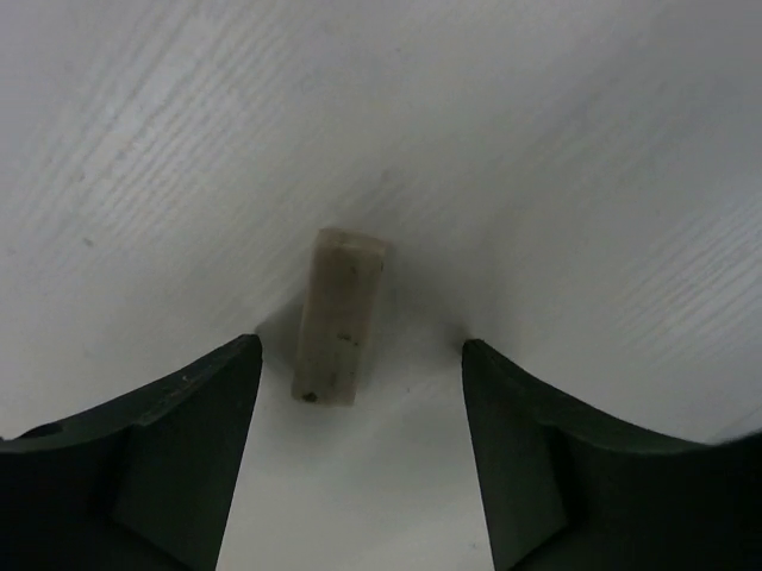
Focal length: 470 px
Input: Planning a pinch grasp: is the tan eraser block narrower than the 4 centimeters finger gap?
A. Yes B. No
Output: A.
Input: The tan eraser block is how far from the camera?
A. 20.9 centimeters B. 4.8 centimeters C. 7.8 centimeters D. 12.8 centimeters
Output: D.
